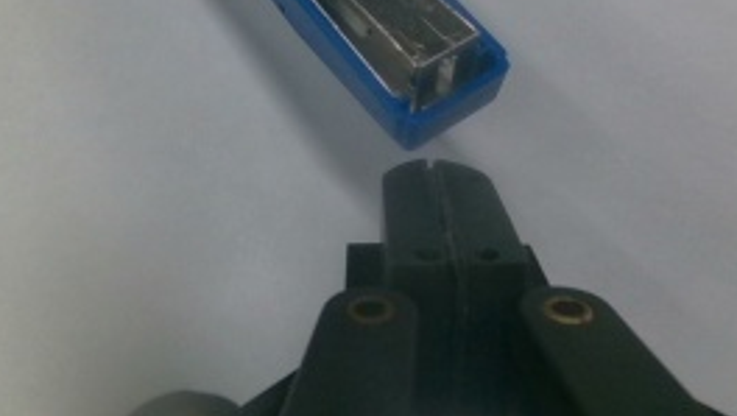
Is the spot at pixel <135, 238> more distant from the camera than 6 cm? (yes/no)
yes
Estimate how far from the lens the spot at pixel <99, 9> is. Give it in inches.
The depth is 6.0 in.
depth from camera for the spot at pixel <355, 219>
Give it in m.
Maybe 0.134 m.
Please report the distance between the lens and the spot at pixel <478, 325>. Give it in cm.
Maybe 7.9 cm.
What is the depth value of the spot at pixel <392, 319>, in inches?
Its depth is about 2.7 in.
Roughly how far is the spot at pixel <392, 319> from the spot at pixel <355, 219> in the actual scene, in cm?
Roughly 6.5 cm in a straight line.
